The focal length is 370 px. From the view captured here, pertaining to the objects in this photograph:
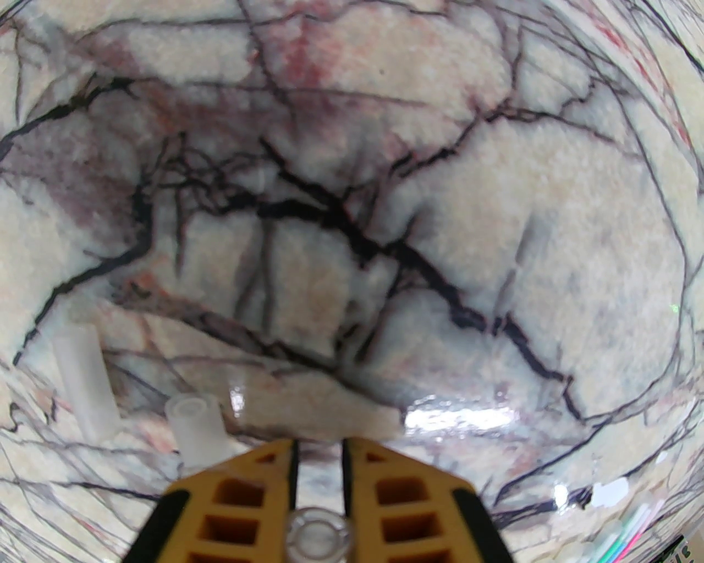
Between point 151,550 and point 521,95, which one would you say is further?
point 521,95

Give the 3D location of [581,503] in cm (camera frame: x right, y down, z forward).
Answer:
(12.5, 11.1, 10.8)

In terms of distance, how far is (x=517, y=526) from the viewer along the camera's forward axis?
109mm

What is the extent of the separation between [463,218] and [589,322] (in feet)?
0.189

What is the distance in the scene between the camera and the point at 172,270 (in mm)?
90

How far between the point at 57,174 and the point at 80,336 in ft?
0.160

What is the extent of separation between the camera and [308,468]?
10.1 cm

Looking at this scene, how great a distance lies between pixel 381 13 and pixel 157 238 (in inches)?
3.26

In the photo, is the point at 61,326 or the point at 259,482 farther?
the point at 61,326

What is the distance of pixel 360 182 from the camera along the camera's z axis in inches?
3.33

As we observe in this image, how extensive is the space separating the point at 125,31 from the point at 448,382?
0.451 feet

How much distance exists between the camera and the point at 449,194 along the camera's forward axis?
0.277 ft

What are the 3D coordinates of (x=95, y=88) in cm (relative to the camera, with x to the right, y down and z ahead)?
(-6.5, -5.2, 8.0)

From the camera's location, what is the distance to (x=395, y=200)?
8.5cm

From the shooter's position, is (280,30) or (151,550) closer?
(151,550)

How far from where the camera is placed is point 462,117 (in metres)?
0.080

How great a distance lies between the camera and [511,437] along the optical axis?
98mm
